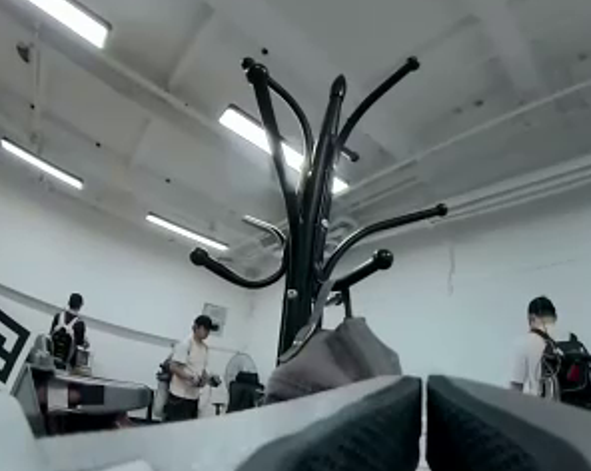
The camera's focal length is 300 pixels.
The point at x=582, y=212 sits 185 cm from the camera.
The distance separating the point at x=398, y=298 and the point at x=554, y=242 is roughly 189 cm.
From the lens, the point at x=558, y=158 is about 203 cm away.
The difference in camera distance, the point at x=398, y=298 minus the point at x=318, y=168, is 294 cm.
The distance between the camera and the point at x=486, y=152 comes out to 271 cm.
From the viewpoint of this photo, the point at x=390, y=180 is 349 cm away.
From the viewpoint of this photo, the point at x=554, y=242 is 202 cm away.
